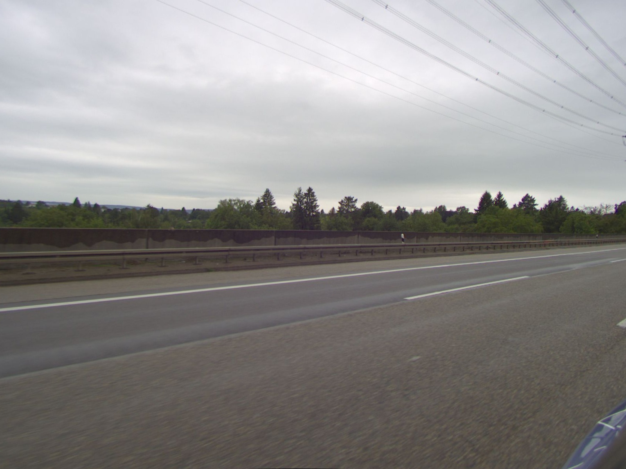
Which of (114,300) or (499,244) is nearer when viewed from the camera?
(114,300)

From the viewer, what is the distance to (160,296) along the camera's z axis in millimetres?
8340

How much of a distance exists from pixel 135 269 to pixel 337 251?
11140 mm

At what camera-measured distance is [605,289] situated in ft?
33.8

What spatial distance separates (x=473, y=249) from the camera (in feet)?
92.1

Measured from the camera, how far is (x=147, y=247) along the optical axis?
1317 cm

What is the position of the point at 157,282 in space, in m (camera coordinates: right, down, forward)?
(-4.20, 1.25, 10.33)

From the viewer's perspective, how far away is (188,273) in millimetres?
12713

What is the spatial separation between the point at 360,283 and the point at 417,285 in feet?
4.87

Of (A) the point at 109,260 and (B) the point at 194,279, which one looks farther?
(A) the point at 109,260

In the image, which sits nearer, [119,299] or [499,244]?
[119,299]

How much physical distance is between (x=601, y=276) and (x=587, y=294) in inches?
204

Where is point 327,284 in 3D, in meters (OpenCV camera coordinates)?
(0.39, 1.29, 10.46)

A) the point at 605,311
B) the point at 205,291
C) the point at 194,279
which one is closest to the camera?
the point at 605,311

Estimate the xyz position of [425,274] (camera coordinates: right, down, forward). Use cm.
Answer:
(366, 128, 1286)

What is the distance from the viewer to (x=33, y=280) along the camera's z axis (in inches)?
414

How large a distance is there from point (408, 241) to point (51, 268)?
20.0 metres

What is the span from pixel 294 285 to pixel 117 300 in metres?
4.19

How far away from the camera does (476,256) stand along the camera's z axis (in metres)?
23.3

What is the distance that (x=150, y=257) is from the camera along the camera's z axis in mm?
14357

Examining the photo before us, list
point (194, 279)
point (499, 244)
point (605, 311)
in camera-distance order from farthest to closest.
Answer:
point (499, 244) > point (194, 279) > point (605, 311)

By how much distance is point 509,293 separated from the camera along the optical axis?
9.34 metres

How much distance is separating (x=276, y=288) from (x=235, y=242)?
24.8 feet
